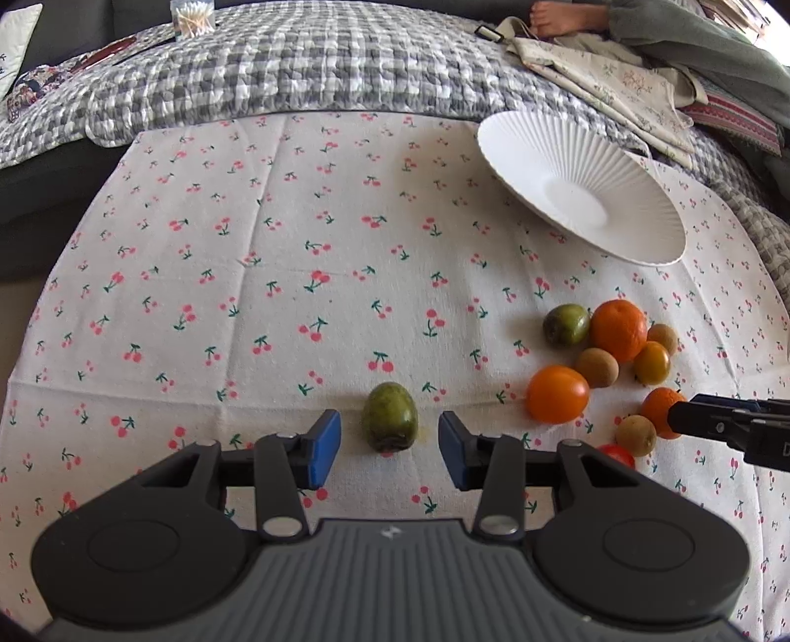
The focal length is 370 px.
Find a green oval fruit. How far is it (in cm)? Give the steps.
Position in the image: (390, 417)
Endpoints: (383, 383), (395, 451)
Size in pixels = √((395 − 383)² + (451 − 383)²) = 69 px
Real size ≈ 3.3 cm
Depth = focal length × real size / size in pixels = 370 × 3.3 / 69 = 17.7 cm
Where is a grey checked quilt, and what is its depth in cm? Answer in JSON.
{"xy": [296, 65], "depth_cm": 31.5}
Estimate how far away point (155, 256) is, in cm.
22.7
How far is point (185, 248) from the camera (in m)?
0.23
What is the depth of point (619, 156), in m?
0.31
